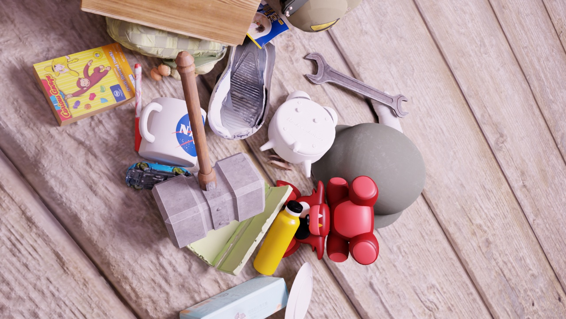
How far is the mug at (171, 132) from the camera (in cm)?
65.1
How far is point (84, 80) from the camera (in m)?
0.611
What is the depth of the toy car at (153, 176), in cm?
66.8
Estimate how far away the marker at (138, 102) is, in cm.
64.7
